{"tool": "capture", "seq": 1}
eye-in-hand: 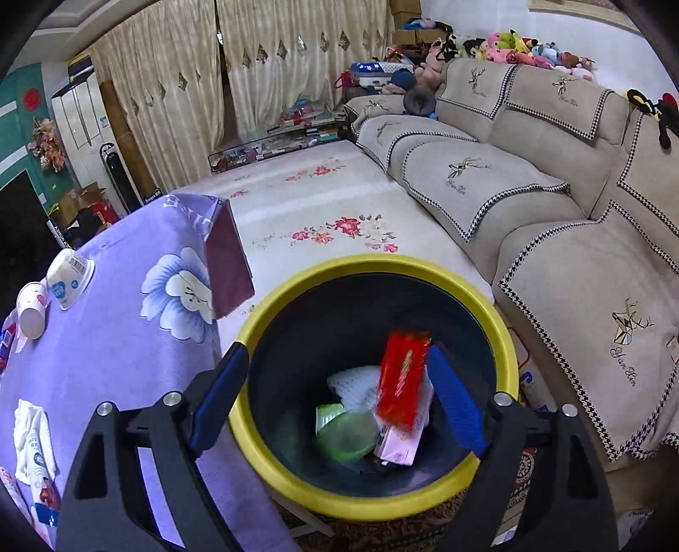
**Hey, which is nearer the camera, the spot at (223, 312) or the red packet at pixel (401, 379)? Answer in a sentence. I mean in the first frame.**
Comparing the spot at (223, 312) with the red packet at pixel (401, 379), the nearer to the camera is the red packet at pixel (401, 379).

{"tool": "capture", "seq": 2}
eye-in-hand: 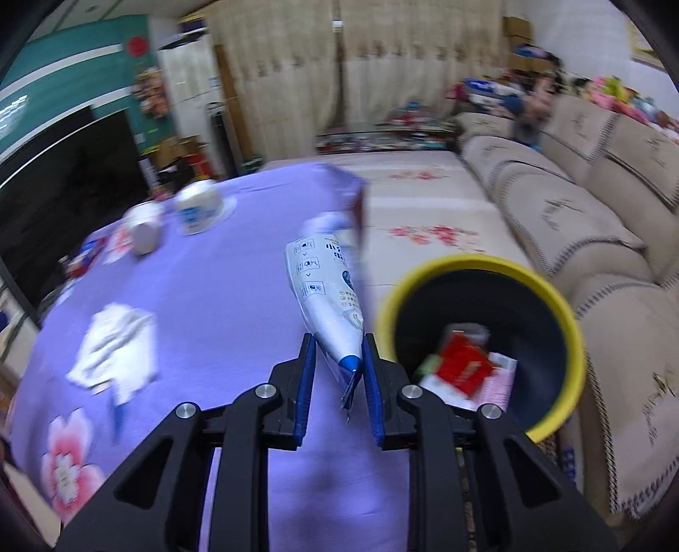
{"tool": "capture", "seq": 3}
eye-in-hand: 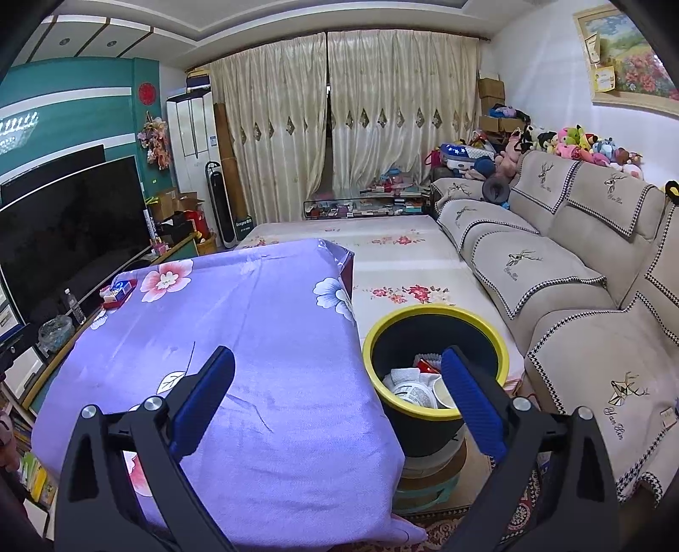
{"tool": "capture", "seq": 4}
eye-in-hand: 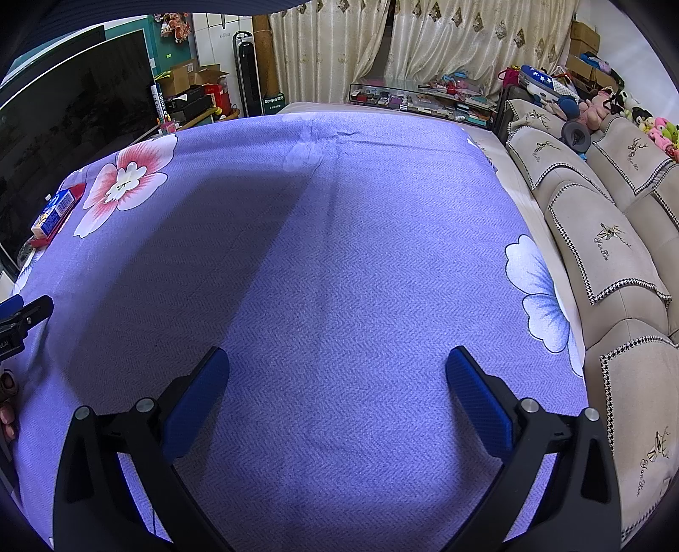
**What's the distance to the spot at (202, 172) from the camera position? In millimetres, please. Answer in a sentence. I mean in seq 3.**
The distance from the camera to the spot at (202, 172) is 2262 mm.

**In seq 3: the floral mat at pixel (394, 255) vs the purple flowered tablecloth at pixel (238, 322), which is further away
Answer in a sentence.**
Of the two, the floral mat at pixel (394, 255) and the purple flowered tablecloth at pixel (238, 322), the farther is the floral mat.

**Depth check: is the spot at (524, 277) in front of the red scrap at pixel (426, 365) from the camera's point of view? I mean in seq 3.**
No.

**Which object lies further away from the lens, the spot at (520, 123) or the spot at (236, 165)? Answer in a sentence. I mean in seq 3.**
Of the spot at (520, 123) and the spot at (236, 165), the camera is farther from the spot at (236, 165).

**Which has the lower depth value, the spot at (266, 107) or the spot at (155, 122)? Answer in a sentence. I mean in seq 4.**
Between the spot at (266, 107) and the spot at (155, 122), the one more in the foreground is the spot at (155, 122).

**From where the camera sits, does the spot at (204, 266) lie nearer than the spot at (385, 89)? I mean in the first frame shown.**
Yes.

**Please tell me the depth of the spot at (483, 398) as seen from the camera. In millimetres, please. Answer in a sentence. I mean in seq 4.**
The spot at (483, 398) appears at a camera distance of 72 mm.

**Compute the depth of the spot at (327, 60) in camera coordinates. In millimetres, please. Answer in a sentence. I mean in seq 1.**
Judging by eye, the spot at (327, 60) is 1816 mm from the camera.

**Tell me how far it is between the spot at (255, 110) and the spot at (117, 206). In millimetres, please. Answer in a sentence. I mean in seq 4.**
The segment joining the spot at (255, 110) and the spot at (117, 206) has a length of 2173 mm.

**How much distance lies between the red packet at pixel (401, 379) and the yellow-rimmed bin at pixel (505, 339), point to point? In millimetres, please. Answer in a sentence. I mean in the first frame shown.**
The Euclidean distance from the red packet at pixel (401, 379) to the yellow-rimmed bin at pixel (505, 339) measures 97 mm.

